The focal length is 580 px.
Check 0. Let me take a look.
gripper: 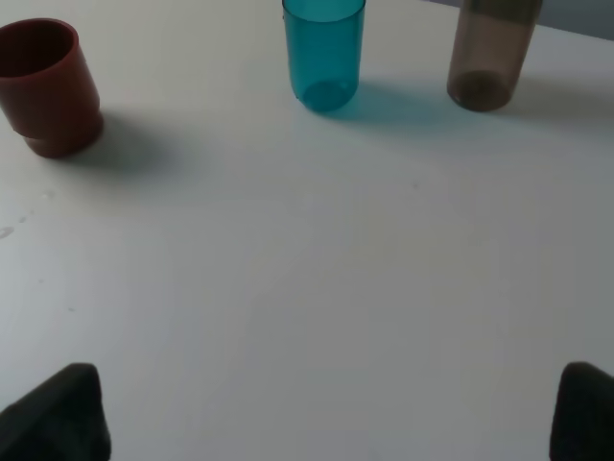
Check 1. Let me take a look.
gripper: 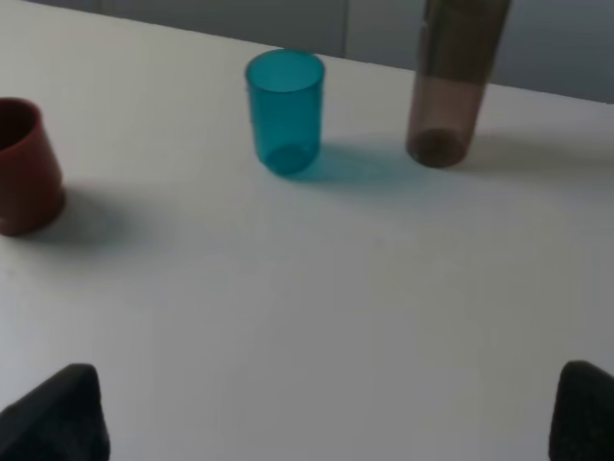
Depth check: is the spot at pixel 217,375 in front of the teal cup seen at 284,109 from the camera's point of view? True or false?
True.
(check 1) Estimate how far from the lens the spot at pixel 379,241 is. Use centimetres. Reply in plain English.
The image puts the spot at pixel 379,241 at a depth of 40.3 cm.
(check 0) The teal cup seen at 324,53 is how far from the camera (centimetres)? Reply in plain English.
The z-distance from the camera to the teal cup seen at 324,53 is 40.0 cm.
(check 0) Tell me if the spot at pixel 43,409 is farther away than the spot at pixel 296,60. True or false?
False.
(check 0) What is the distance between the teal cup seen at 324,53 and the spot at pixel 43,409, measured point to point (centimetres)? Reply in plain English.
The segment joining the teal cup seen at 324,53 and the spot at pixel 43,409 has a length of 34.1 cm.
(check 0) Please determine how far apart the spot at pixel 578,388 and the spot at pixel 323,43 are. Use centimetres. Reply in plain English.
The straight-line distance between the spot at pixel 578,388 and the spot at pixel 323,43 is 32.3 cm.
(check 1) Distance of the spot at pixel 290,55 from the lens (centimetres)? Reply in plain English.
From the lens, the spot at pixel 290,55 is about 42.8 cm away.
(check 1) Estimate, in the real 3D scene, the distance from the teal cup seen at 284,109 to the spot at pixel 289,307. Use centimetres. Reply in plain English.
Between the teal cup seen at 284,109 and the spot at pixel 289,307, the distance is 13.9 cm.
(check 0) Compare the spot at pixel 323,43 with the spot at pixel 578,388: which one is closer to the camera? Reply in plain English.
Of the spot at pixel 323,43 and the spot at pixel 578,388, the camera is closer to the spot at pixel 578,388.
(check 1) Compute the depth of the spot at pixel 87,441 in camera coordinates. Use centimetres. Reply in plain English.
In camera coordinates, the spot at pixel 87,441 has a depth of 11.8 cm.
